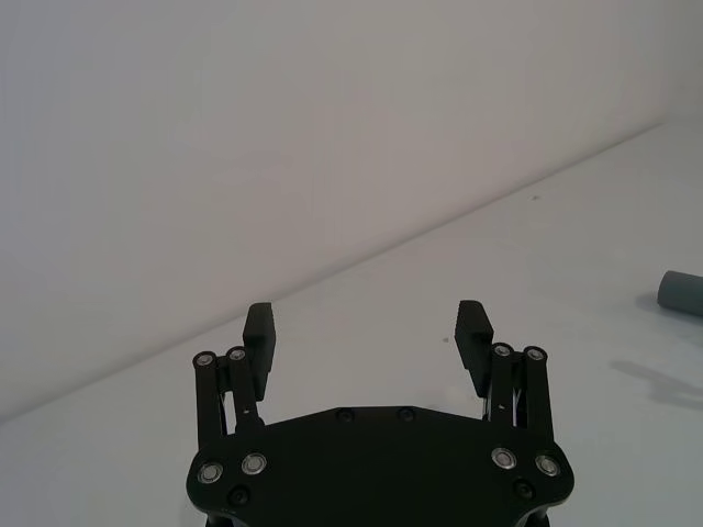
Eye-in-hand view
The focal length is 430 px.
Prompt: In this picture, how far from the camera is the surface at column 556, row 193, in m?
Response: 0.561 metres

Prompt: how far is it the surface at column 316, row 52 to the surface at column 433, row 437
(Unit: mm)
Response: 382 millimetres

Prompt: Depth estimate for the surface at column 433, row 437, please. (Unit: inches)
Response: 4.1 inches

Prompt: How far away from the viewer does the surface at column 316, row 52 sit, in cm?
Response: 39.8 centimetres

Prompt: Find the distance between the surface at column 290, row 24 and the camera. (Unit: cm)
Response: 37.7 centimetres

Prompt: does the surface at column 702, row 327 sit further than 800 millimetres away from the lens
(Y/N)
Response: N

